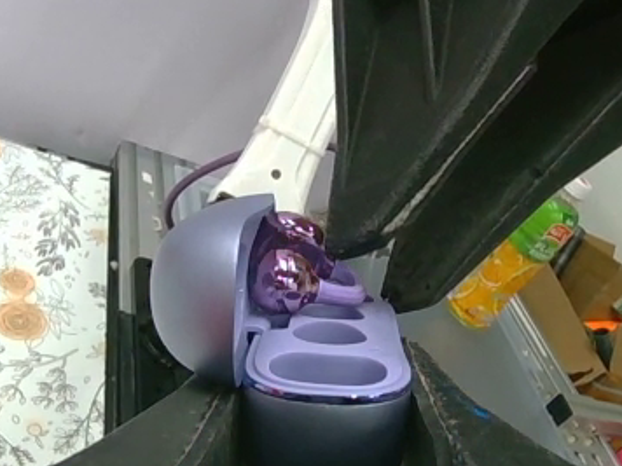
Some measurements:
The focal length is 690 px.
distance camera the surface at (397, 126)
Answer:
14.4 centimeters
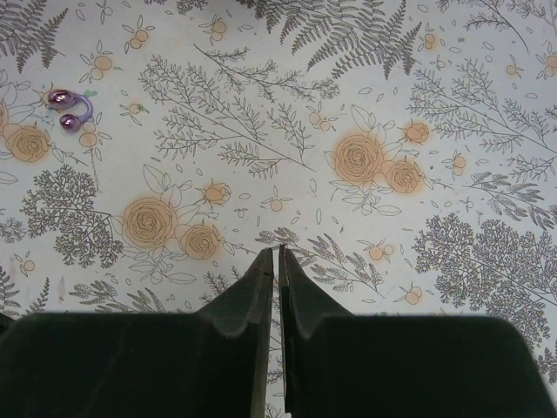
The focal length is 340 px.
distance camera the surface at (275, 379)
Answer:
26.2 centimeters
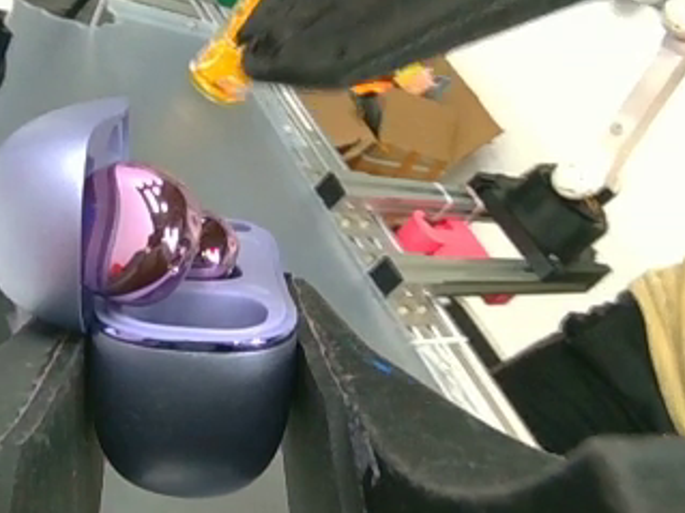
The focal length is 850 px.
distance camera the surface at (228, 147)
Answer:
79.5 centimeters
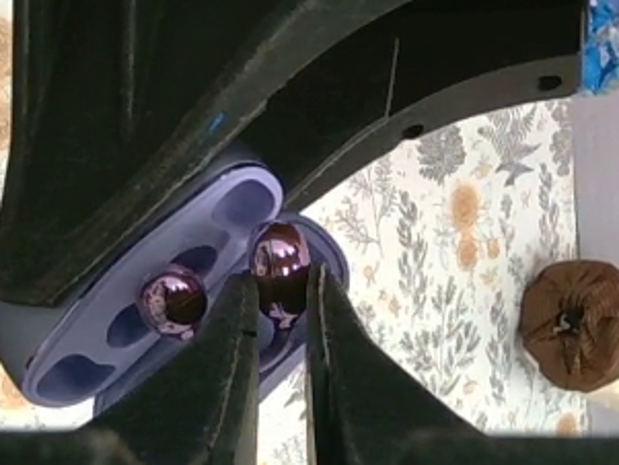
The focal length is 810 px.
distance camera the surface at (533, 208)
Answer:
78.5 centimeters
